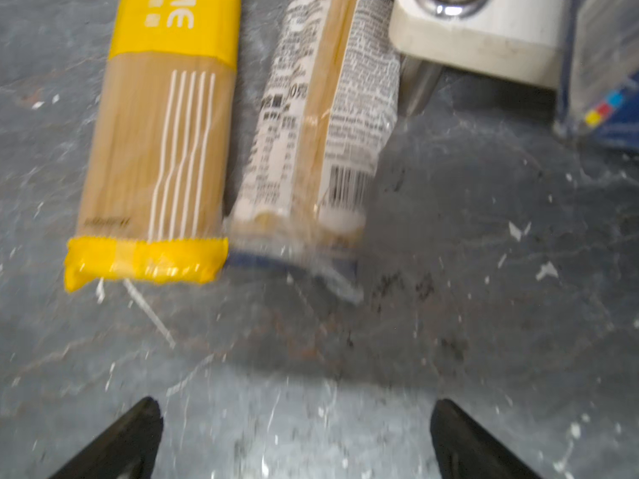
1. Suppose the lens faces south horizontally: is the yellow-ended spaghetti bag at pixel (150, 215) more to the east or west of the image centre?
east
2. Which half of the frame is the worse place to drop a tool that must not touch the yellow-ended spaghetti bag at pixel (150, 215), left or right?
left
